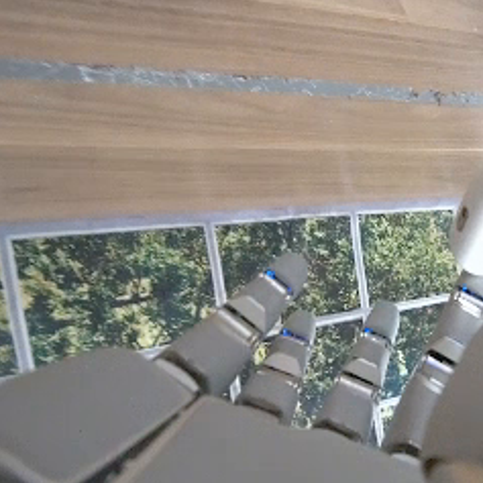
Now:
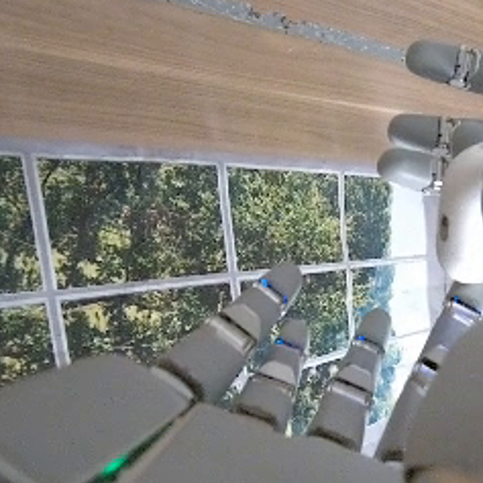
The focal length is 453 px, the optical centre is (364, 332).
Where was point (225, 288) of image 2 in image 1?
[359, 323]
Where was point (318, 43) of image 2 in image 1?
[461, 107]
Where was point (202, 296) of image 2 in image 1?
[342, 332]
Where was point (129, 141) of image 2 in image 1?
[282, 204]
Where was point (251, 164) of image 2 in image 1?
[378, 210]
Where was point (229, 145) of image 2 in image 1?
[360, 196]
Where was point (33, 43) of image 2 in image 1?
[239, 143]
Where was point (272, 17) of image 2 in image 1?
[427, 94]
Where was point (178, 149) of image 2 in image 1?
[319, 205]
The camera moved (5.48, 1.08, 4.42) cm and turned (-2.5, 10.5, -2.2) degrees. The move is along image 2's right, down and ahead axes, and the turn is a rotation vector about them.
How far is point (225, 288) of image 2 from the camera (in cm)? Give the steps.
Same point in image 1: (359, 323)
Lens distortion: small
Without the rotation = (359, 323) rotated by (2.5, -10.5, 2.2) degrees = (276, 301)
Disparity in x = 276 − 225 = 51 px
Pixels from centre = 276 − 364 = -88 px
Depth = (focal length × move right − pixels from centre × move ahead) ÷ disparity = (453 × 5.48 − (-88) × 4.42) ÷ 51 = (2482.44 − (-388.96)) ÷ 51 = 2871.4 ÷ 51 = 56.3 cm
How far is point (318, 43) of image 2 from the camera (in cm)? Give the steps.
Same point in image 1: (461, 107)
Lens distortion: small, but non-square pixels can throw off triangulation
Estimated depth ≈ 35.3 cm
